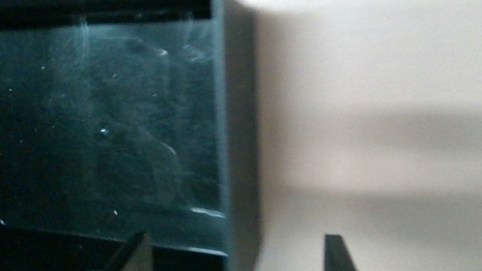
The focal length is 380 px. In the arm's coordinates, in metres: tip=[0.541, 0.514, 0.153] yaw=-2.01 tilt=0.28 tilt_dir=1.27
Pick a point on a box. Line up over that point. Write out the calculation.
Box: pixel (104, 107)
Where the gripper would land: (301, 156)
Offset right in the image: about -0.175 m
Offset up in the image: about 0.039 m
Image right, in the arm's axes = (cos(yaw), sin(yaw)) = (cos(-2.01), sin(-2.01)) = (-0.425, -0.905)
Image up, in the arm's axes = (-sin(yaw), cos(yaw)) = (0.905, -0.425)
Move = offset right * image right + offset up * image up = -0.175 * (-0.425, -0.905) + 0.039 * (0.905, -0.425) = (0.110, 0.142) m
Goal = tip + move = (0.541, 0.514) + (0.110, 0.142) = (0.651, 0.656) m
Length of the move = sqrt(0.110^2 + 0.142^2) = 0.180 m
Lined up before moving (within 0.02 m)? 0.180 >= 0.02, so no
